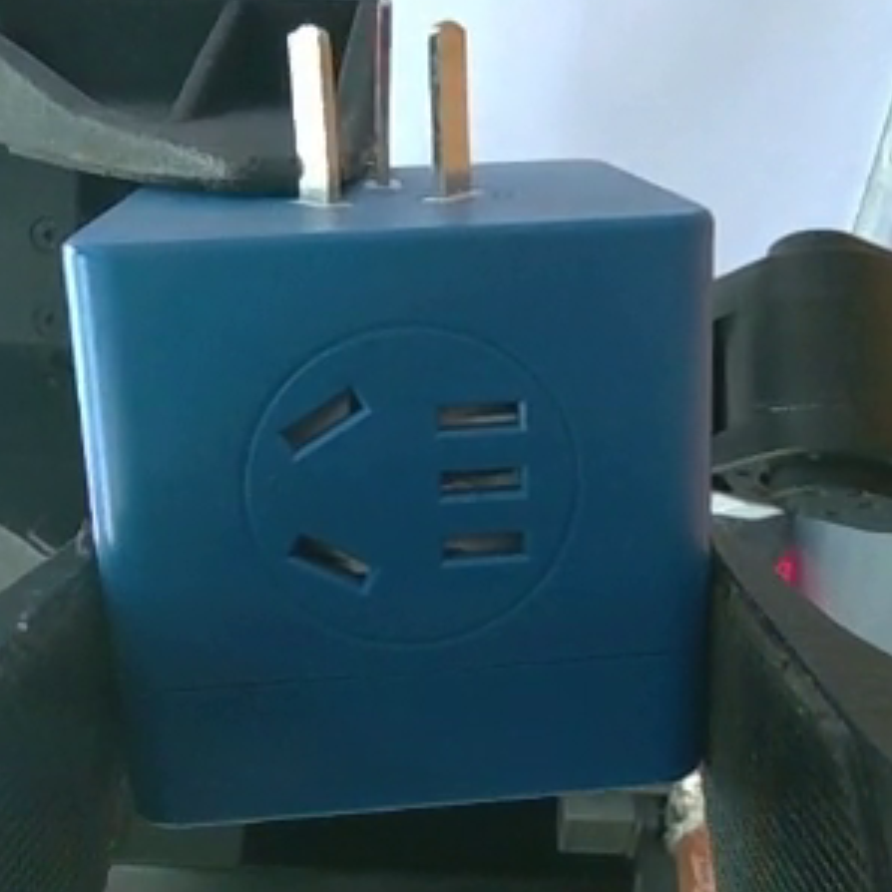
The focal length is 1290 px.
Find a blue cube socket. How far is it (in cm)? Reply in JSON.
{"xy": [402, 375], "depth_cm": 11.4}
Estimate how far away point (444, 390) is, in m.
0.12
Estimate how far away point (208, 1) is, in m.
0.20
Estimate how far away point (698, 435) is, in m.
0.12
